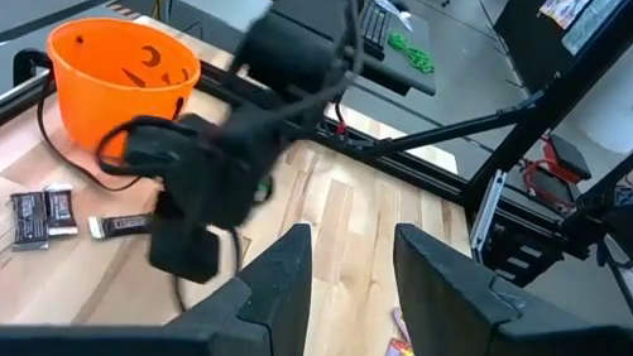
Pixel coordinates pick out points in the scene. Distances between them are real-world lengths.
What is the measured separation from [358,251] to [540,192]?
2.546m

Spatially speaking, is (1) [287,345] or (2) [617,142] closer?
(1) [287,345]

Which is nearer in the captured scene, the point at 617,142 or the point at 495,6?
the point at 617,142

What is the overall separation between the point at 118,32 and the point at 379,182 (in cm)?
49.5

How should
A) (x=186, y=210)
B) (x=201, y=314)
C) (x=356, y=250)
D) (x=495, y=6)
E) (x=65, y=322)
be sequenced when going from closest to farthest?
(x=201, y=314), (x=186, y=210), (x=65, y=322), (x=356, y=250), (x=495, y=6)

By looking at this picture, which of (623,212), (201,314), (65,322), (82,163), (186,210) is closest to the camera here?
(201,314)

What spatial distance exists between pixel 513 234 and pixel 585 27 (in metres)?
4.092

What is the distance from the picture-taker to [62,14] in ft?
7.591

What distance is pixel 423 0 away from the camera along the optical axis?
5.399 meters

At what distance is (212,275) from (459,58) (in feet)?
15.193

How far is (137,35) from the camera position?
0.591 metres

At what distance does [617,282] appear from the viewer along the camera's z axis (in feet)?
8.186

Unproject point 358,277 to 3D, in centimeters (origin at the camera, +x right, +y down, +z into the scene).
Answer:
(5.9, 14.0, 58.1)

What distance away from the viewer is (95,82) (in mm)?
461

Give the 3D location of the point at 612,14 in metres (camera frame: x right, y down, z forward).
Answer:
(0.426, -0.236, 0.578)

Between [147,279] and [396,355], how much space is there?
0.310 m

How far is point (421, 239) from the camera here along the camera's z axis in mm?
94

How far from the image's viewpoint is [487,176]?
76.9cm

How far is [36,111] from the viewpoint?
57.0 cm

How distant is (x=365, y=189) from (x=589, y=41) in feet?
1.366

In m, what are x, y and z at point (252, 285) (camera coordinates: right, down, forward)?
(-0.011, 0.019, 0.071)

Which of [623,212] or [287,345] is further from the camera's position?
[623,212]

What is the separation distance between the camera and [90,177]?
0.526 metres
